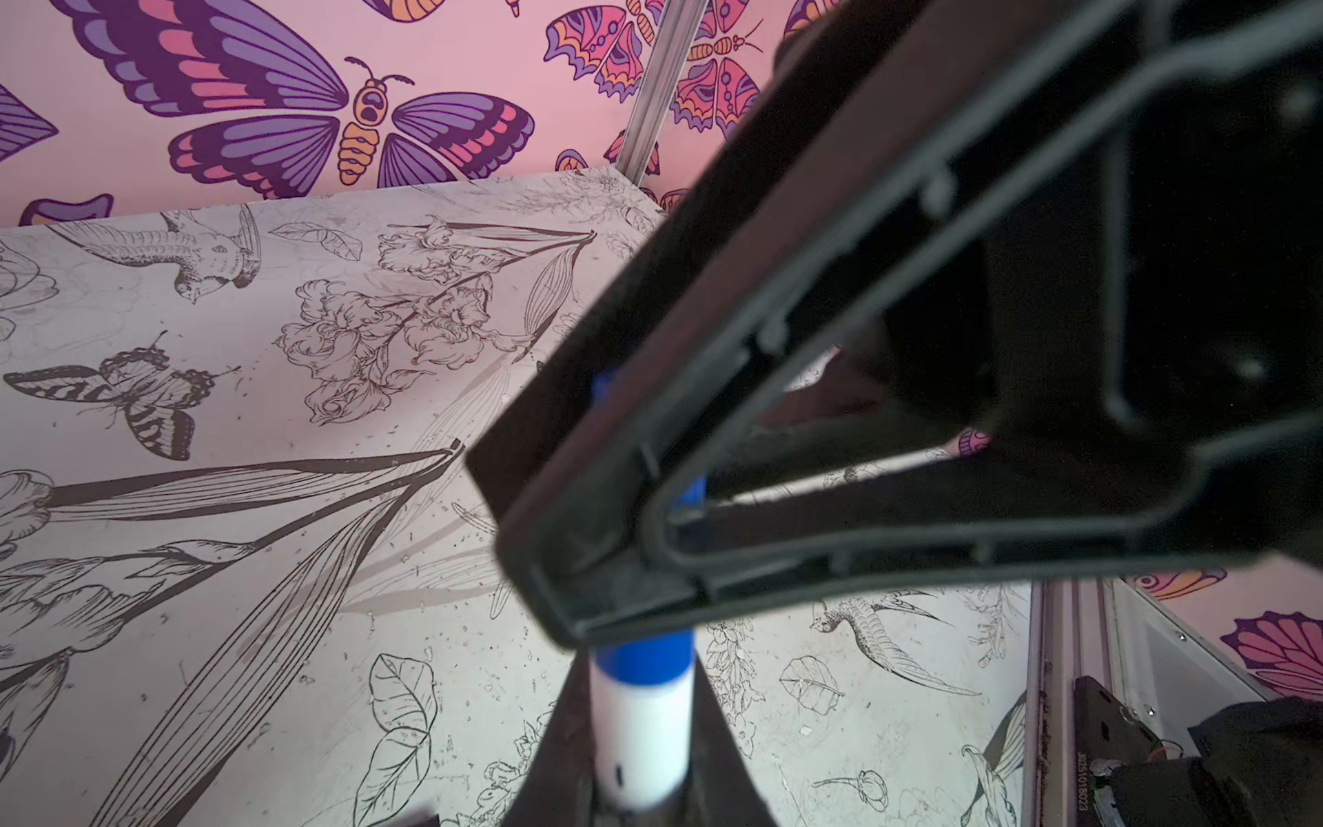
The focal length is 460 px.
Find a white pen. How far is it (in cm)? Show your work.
Location: (639, 723)
Endpoints: (592, 720), (691, 720)
Size in pixels = 691 - 592 = 99 px
Physical size ≈ 1.3 cm
Depth = focal length × physical size / size in pixels = 460 × 1.3 / 99 = 6.0 cm
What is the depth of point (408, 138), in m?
0.463
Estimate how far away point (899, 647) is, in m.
0.360
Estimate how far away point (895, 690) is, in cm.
33.6
